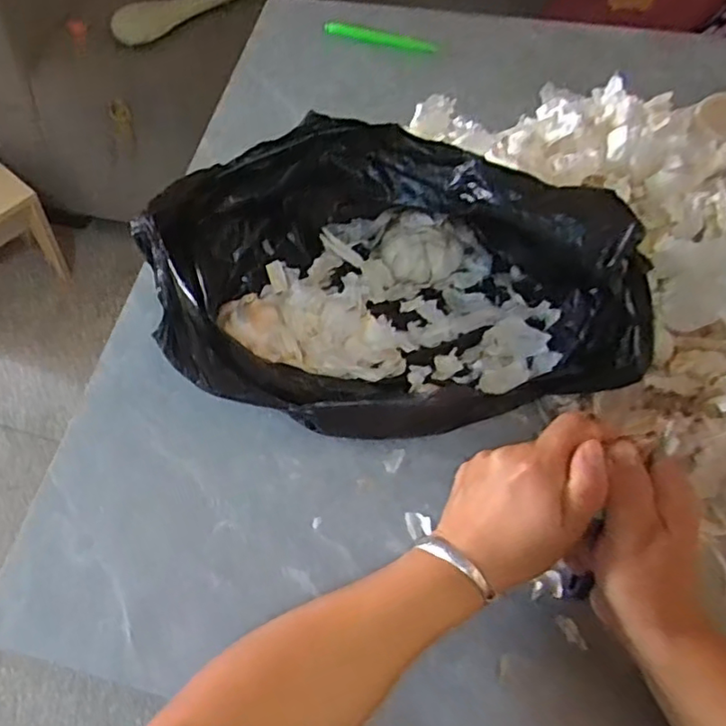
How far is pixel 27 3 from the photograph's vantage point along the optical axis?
1415 mm

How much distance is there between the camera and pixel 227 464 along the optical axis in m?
0.456

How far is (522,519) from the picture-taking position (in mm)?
362

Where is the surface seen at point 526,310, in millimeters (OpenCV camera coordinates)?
(122, -36, 538)

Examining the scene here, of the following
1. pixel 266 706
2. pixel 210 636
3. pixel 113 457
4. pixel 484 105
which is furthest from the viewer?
pixel 484 105

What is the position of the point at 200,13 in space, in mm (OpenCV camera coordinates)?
(-360, -721, 1389)

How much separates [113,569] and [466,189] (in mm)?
375

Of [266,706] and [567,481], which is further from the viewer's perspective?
[567,481]

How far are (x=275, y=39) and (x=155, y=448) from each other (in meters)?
0.537

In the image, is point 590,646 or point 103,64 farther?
point 103,64

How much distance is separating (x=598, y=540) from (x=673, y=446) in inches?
5.42

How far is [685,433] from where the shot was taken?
0.495 metres

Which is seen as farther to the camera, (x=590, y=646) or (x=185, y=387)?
(x=185, y=387)

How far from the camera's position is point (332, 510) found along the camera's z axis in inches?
17.55

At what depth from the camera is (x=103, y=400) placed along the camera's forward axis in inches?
18.53

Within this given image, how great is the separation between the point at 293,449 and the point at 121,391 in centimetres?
14.9

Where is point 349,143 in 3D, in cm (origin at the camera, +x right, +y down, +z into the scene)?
(-1.8, -16.3, 51.4)

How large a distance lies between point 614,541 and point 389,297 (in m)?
0.267

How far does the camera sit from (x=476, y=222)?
0.560m

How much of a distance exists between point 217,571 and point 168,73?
127.1 centimetres

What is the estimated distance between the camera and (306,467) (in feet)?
1.524

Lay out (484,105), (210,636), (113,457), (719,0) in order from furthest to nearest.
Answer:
1. (719,0)
2. (484,105)
3. (113,457)
4. (210,636)

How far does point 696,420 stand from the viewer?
0.493 m
